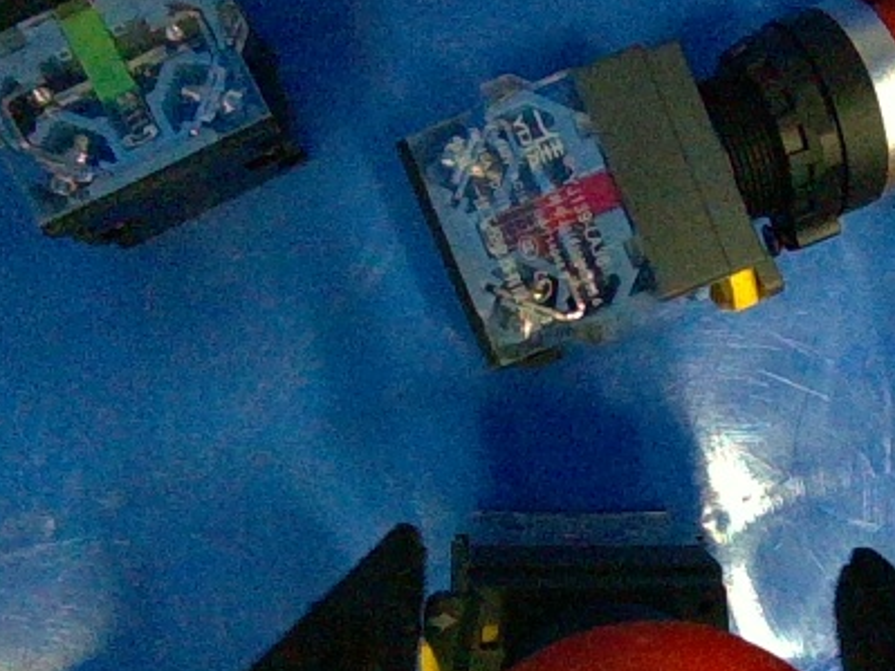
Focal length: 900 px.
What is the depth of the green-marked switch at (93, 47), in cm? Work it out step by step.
Physical size ≈ 1.3 cm
Edges: (72, 4), (121, 102)
Size in pixels = √((121 - 72)² + (102 - 4)²) = 110 px
Distance from the camera = focal length × physical size / size in pixels = 900 × 1.3 / 110 = 10.6 cm
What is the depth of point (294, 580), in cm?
13.6
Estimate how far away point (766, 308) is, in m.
0.142
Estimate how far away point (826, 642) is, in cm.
14.3
